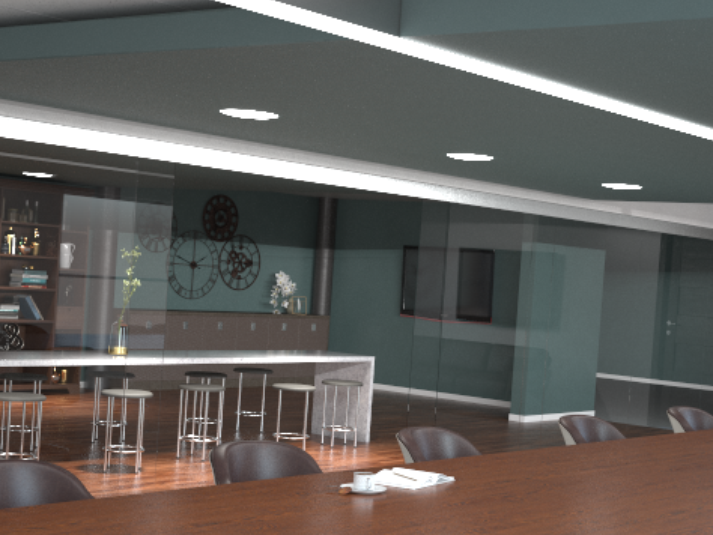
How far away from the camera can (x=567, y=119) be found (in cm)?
513

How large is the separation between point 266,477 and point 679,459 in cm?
176

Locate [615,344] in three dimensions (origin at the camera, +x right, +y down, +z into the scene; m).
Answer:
(2.05, 0.61, 10.41)

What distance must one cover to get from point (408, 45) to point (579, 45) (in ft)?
1.56

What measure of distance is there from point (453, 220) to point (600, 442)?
318 cm

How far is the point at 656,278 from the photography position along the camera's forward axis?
10846mm

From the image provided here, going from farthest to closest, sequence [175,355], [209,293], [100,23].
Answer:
[209,293] > [175,355] > [100,23]

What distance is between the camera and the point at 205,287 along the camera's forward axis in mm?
15025

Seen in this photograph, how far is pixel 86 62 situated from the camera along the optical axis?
4.69 m

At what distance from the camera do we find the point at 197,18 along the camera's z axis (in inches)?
165

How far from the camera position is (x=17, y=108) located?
20.3ft

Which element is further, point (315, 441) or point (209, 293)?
point (209, 293)

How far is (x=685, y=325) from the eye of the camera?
37.0 ft

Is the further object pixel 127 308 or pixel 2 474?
pixel 127 308

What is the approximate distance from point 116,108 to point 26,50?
1367 millimetres

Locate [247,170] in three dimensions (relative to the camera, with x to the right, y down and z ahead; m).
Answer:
(-0.58, -0.52, 7.35)

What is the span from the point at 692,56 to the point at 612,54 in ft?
0.72

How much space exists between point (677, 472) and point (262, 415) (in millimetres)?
6418

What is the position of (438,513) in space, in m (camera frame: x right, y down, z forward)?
(0.24, 0.71, 3.85)

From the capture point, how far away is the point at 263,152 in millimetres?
7337

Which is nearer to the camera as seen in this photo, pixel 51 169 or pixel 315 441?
pixel 51 169

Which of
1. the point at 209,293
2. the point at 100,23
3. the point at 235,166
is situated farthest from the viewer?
the point at 209,293

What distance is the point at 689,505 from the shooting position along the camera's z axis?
4.21 meters
